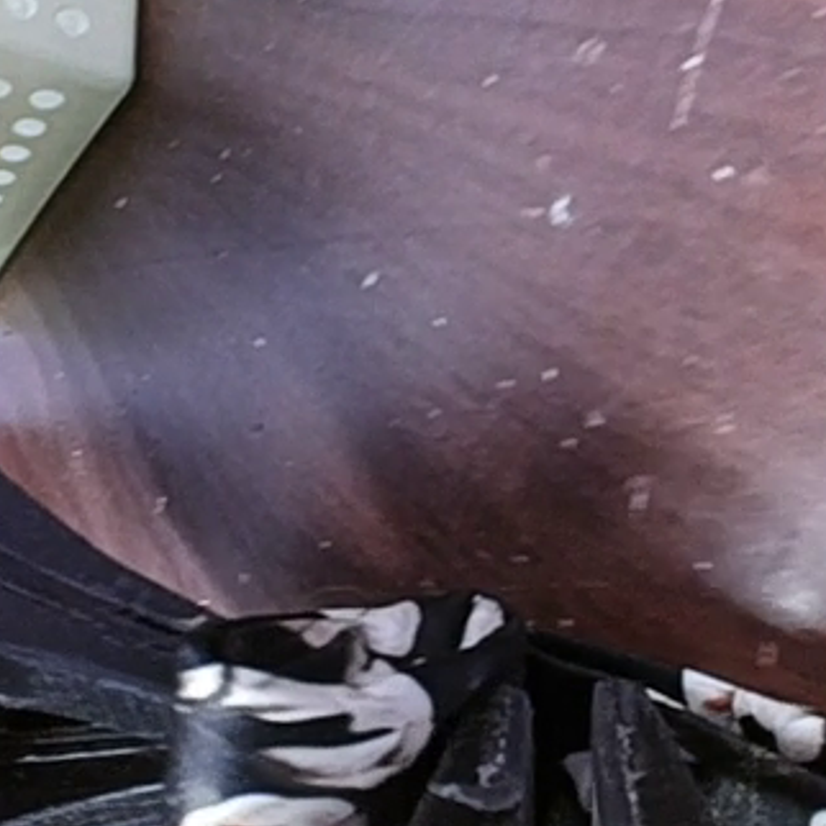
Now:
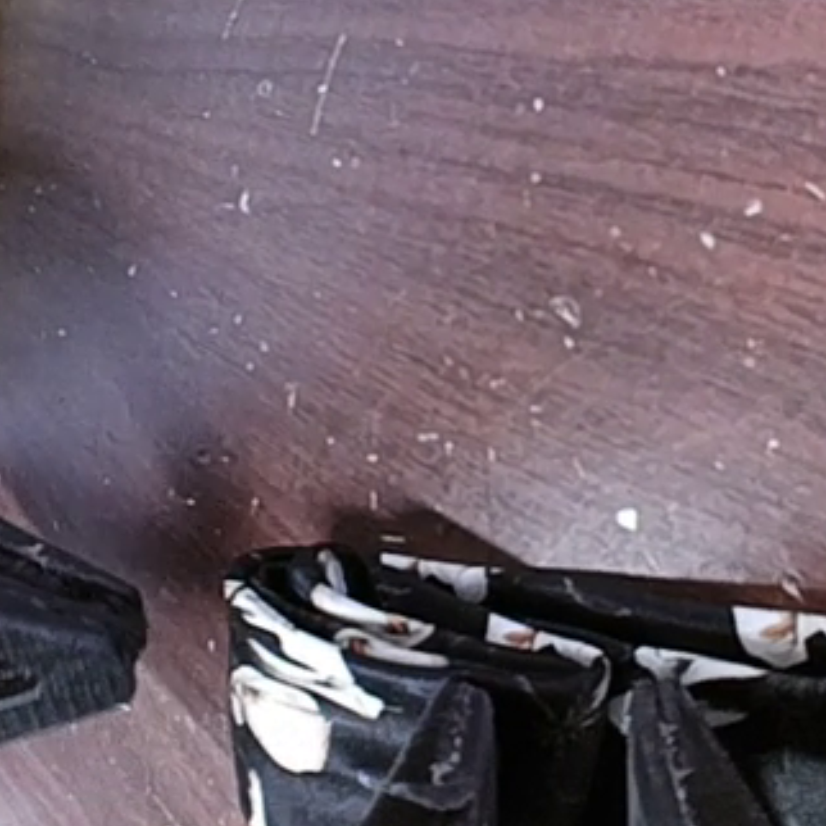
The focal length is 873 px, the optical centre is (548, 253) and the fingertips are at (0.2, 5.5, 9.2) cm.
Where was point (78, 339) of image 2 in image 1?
[284, 355]
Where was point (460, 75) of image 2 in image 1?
out of view
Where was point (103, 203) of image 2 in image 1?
[325, 184]
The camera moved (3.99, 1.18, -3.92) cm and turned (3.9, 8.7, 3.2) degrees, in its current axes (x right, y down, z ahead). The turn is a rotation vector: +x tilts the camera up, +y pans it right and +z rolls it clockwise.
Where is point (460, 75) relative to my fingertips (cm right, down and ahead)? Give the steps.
Match in image 1: out of view, so can't triangulate
Estimated depth ≈ 13.1 cm
Right of the camera = (x − centre x) × depth ÷ focal length = (460 − 548) × 13.1 ÷ 873 = -1.3 cm
Down from the camera = (y − centre y) × depth ÷ focal length = (75 − 253) × 13.1 ÷ 873 = -2.7 cm
Offset = (right, down, depth) − fingertips = (-1.3, -2.7, 13.1) − (0.2, 5.5, 9.2) = (-1.5, -8.2, 3.9) cm
Between the fingers? no
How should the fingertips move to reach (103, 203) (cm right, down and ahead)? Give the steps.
Match in image 1: (325, 184)
Lens distortion: too large to triangulate
Estimated depth ≈ 18.3 cm
Right of the camera ≈ -10.2 cm
Down from the camera ≈ -1.2 cm
Offset = (right, down, depth) − fingertips = (-10.2, -1.2, 18.3) − (0.2, 5.5, 9.2) = (-10.4, -6.7, 9.1) cm
Between the fingers? no
